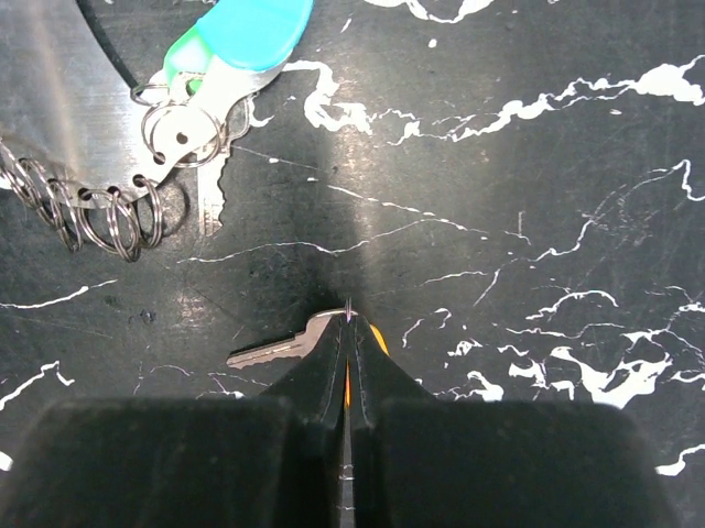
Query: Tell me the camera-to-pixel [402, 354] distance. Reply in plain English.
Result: The camera is 0.173m from pixel [402, 354].
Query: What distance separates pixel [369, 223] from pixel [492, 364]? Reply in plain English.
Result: Close to 0.080m.
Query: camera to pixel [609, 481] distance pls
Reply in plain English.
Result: The depth is 0.030m.
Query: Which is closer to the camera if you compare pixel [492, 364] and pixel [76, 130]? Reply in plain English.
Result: It looks like pixel [76, 130] is nearer.
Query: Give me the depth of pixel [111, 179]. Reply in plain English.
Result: It's 0.137m away.
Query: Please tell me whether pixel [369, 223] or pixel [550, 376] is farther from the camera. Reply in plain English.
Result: Pixel [550, 376] lies farther out.
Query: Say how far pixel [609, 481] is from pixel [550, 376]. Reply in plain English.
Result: About 0.173m apart.
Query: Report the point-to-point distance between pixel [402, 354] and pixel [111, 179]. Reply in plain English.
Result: approx 0.121m
